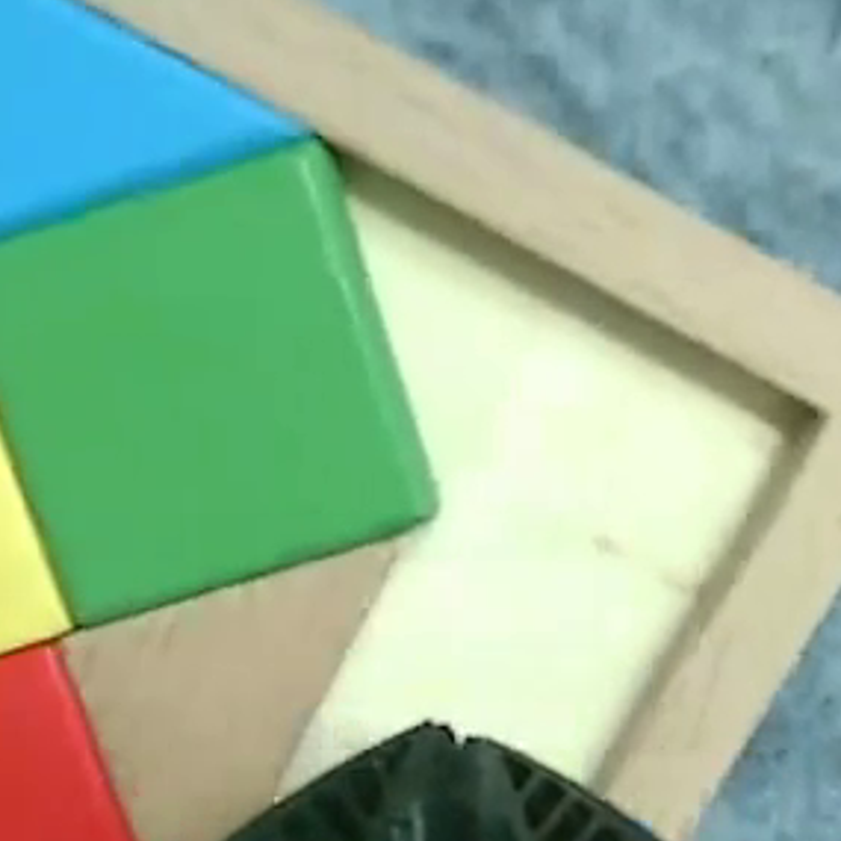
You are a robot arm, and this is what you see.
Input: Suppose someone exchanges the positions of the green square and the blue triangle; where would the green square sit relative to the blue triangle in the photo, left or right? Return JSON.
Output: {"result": "left"}
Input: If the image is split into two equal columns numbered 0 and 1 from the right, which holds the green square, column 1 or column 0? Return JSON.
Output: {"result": "column 1"}
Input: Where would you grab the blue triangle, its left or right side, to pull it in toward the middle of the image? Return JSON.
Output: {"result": "right"}
